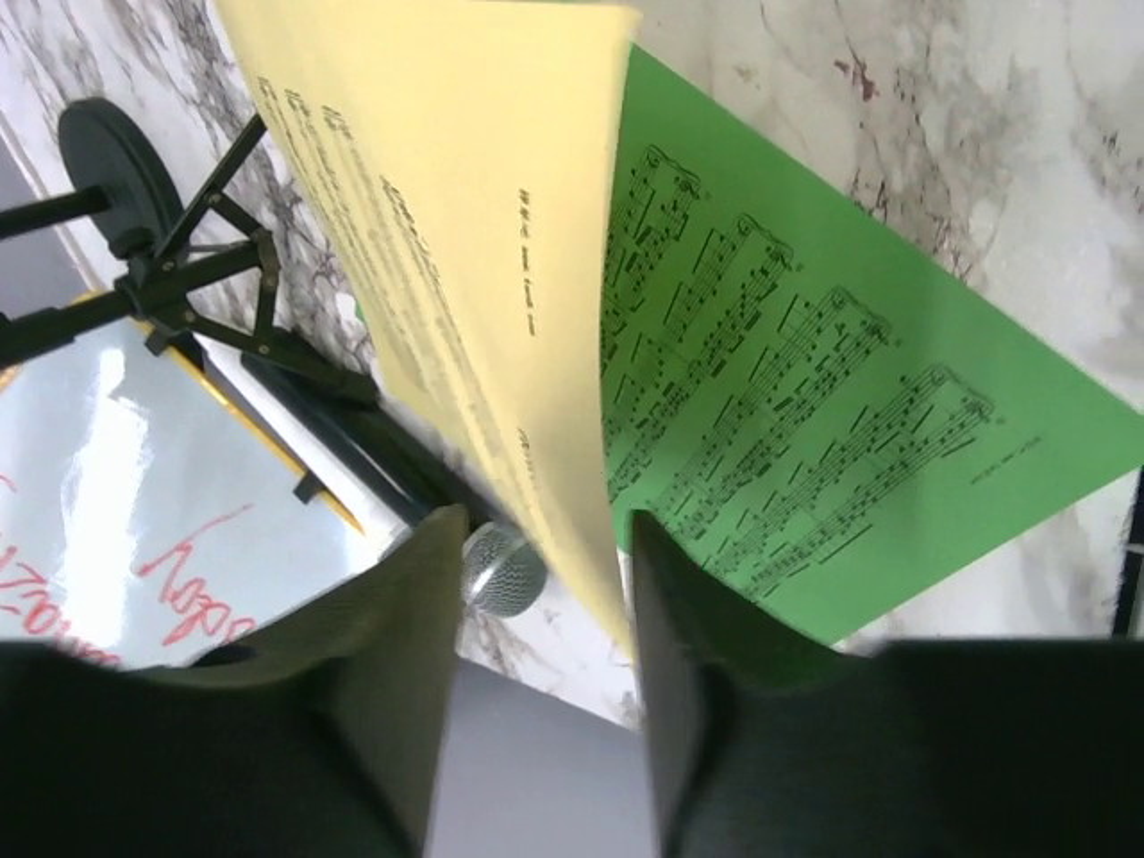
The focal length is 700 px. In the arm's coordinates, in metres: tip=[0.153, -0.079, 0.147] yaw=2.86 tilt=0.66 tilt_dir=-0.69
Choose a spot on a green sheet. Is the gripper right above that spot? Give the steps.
Green sheet: pixel (835, 424)
Spot straight below the gripper: (790, 298)
Offset right in the image: about 0.024 m
Offset up in the image: about -0.044 m
Image right, in the arm's axes = (cos(yaw), sin(yaw)) = (cos(2.86), sin(2.86)) = (-0.961, 0.278)
Image up, in the arm's axes = (-sin(yaw), cos(yaw)) = (-0.278, -0.961)
Move = offset right * image right + offset up * image up = 0.024 * (-0.961, 0.278) + (-0.044) * (-0.278, -0.961) = (-0.011, 0.049) m
Goal = tip + move = (0.153, -0.079) + (-0.011, 0.049) = (0.142, -0.030) m
Length of the move = sqrt((-0.011)^2 + 0.049^2) = 0.050 m
Lined up (within 0.02 m)? 0.050 >= 0.02, so no
